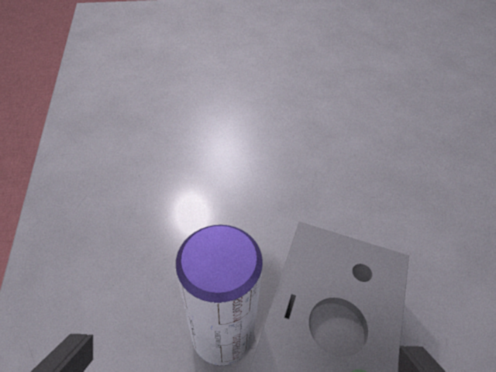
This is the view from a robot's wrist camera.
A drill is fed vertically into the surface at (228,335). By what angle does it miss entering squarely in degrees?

90

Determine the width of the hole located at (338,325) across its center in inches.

1.7

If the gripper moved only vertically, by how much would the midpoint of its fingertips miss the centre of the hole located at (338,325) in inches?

3.8

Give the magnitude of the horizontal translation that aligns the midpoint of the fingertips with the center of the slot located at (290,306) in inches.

3.4

